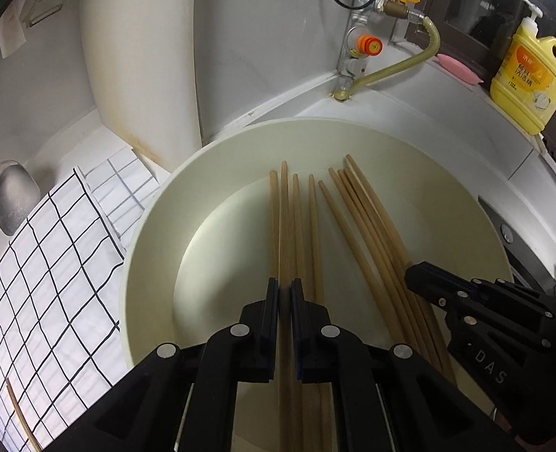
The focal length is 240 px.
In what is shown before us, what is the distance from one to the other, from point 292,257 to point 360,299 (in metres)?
0.06

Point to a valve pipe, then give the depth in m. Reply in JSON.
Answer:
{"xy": [365, 43], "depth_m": 0.238}

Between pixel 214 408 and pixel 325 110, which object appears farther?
pixel 325 110

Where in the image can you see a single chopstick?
[20,418]

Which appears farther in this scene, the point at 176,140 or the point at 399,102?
the point at 399,102

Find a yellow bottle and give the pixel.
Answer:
(530, 77)

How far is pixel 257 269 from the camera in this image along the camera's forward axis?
0.570 ft

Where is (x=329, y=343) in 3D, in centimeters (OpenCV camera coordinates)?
(1.8, 4.0, 7.2)

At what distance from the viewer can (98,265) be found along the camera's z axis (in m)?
0.18

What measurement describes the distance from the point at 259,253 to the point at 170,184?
84mm

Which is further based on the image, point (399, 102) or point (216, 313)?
point (399, 102)

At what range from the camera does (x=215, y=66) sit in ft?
0.55

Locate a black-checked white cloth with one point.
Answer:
[46, 261]

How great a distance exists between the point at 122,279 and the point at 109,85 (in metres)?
0.26

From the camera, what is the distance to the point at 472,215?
0.551ft

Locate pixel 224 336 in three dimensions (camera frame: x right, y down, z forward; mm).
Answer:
(-19, 38, 73)

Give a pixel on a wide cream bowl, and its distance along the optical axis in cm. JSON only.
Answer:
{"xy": [142, 238], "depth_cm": 12.1}

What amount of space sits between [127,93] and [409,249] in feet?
1.08

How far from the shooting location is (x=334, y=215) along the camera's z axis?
20.4 cm

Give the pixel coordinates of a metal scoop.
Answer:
(10, 196)

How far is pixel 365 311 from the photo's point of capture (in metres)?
0.16

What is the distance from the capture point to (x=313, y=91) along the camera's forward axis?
1.088ft

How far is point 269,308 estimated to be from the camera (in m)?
0.09
